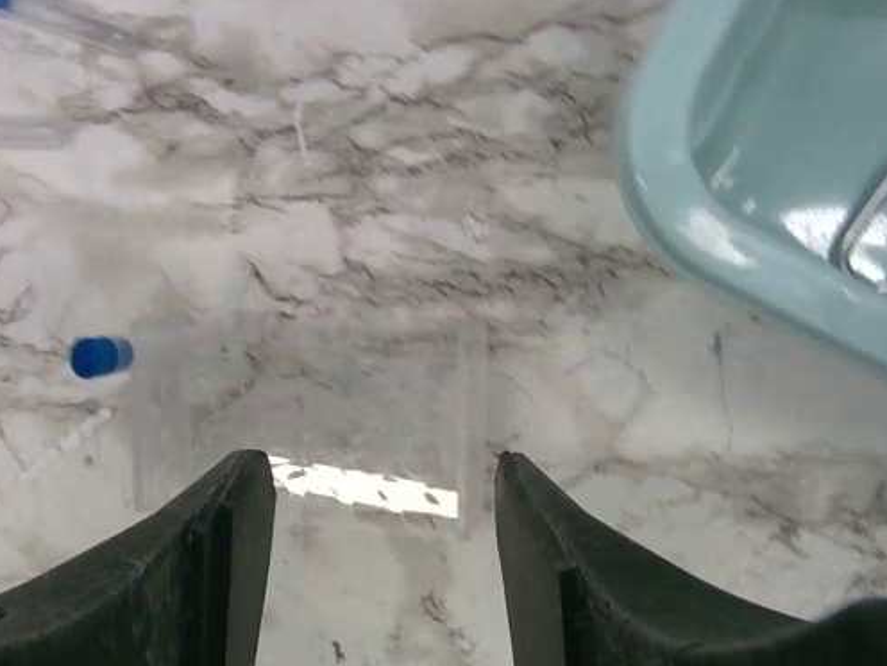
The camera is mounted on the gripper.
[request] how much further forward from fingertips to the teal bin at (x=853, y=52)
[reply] 0.166 metres
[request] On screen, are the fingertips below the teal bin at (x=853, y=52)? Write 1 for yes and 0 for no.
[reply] 1
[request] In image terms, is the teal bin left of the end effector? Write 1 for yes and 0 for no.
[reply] 0
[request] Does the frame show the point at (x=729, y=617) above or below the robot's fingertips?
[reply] below
